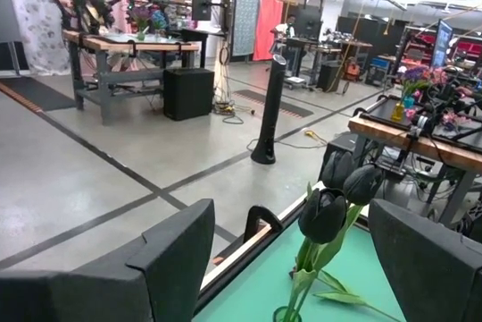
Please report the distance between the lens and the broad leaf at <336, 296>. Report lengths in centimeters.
54.3 centimeters
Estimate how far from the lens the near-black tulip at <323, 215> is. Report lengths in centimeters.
22.0 centimeters
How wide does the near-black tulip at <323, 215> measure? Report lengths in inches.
1.3 inches
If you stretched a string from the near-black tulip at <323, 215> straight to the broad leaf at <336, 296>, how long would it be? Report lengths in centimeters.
39.6 centimeters
